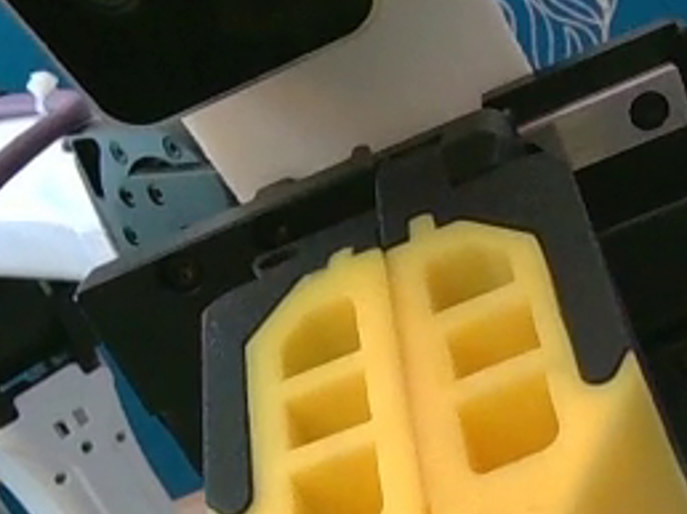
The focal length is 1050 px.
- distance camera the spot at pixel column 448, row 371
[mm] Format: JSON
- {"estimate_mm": 114}
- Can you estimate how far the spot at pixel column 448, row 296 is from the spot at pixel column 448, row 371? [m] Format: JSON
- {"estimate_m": 0.016}
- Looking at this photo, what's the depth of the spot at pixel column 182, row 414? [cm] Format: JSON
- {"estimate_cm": 16.5}
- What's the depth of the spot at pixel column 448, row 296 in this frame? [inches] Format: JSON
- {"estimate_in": 5.0}
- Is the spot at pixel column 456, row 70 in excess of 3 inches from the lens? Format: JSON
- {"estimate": true}
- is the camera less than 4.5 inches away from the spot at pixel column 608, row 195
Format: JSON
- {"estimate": false}
